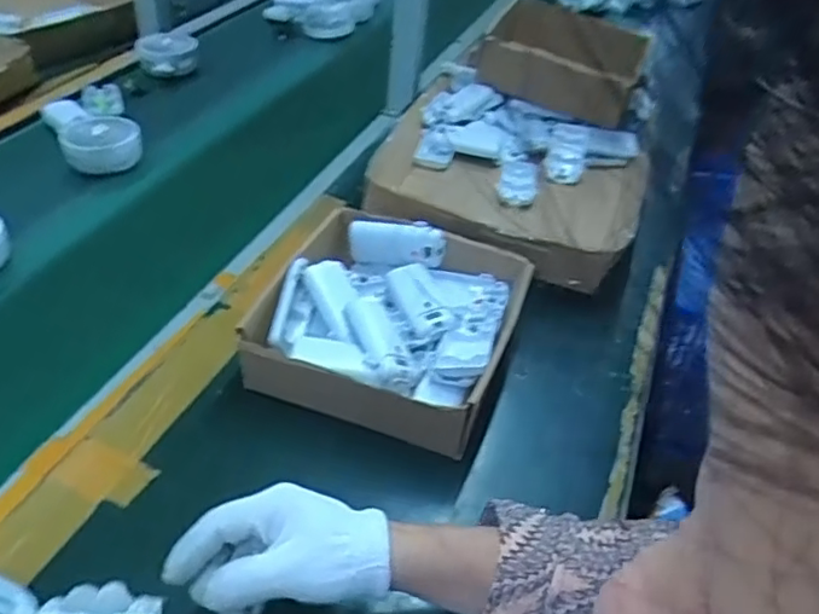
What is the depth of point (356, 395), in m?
0.609
